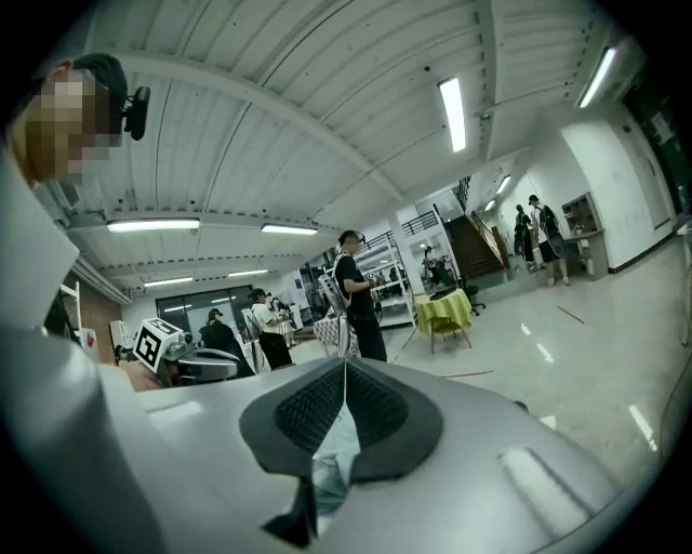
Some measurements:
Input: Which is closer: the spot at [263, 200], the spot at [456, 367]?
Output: Looks like the spot at [456, 367].
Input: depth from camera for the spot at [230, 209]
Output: 2.13 m from the camera.
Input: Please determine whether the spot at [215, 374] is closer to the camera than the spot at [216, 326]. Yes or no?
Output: Yes.
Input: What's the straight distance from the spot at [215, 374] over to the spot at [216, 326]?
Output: 1.21 m
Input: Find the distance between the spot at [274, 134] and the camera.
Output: Estimated at 1.32 m.
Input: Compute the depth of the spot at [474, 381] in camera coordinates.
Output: I'd estimate 1.10 m.
